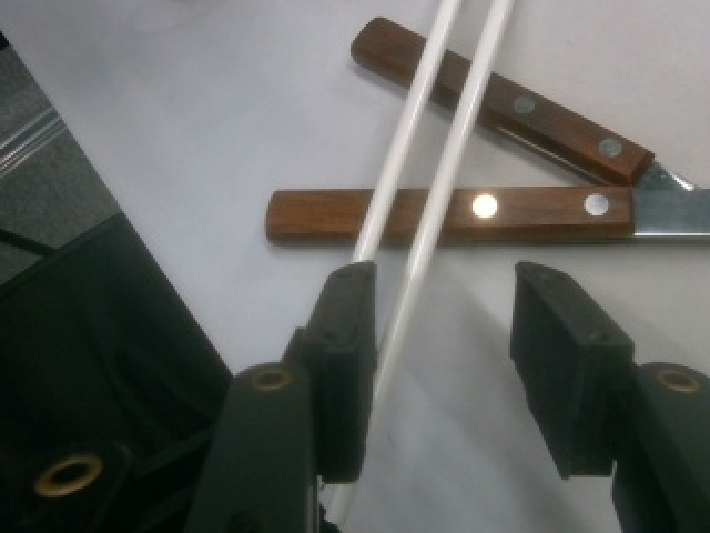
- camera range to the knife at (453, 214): 5 inches.
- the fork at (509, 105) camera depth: 5 inches.
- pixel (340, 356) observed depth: 3 inches.
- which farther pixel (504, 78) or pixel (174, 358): Pixel (174, 358).
